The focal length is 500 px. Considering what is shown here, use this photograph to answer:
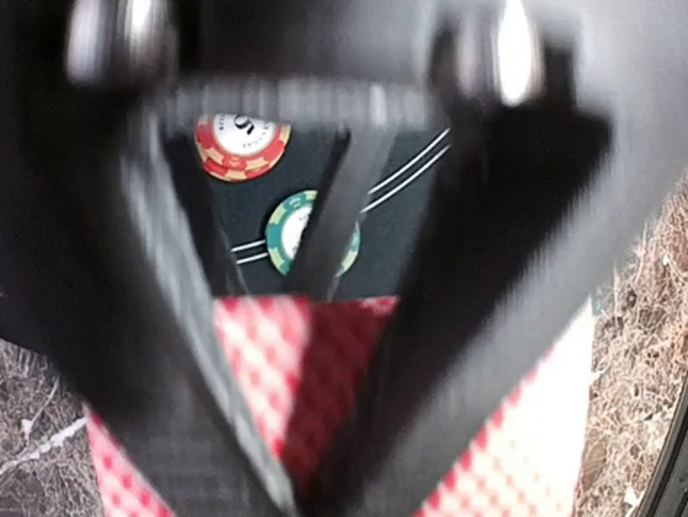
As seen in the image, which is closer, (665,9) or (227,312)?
(665,9)

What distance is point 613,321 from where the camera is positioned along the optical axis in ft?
0.784

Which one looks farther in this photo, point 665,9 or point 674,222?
point 674,222

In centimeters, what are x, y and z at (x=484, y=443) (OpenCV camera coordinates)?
(1.6, 2.1, 5.4)

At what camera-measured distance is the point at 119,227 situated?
33mm

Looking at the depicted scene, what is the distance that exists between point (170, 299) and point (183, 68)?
0.059 ft

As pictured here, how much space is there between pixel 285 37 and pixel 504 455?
0.165ft

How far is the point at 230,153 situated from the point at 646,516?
323 millimetres

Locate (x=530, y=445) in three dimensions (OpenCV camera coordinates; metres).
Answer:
(0.023, 0.023, 0.055)

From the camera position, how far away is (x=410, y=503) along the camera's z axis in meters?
0.050

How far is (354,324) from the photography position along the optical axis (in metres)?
0.054

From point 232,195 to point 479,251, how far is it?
18.4 cm

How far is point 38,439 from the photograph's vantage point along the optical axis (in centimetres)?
21.1

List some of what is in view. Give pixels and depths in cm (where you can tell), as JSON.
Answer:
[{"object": "red chip", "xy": [240, 143], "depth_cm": 20.3}, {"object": "green chip", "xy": [288, 231]}]

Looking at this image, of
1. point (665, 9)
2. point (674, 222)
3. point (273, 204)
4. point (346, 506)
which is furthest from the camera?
point (674, 222)

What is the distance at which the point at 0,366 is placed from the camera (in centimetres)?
20.7

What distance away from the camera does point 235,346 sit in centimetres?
5.3

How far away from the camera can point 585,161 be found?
34 millimetres
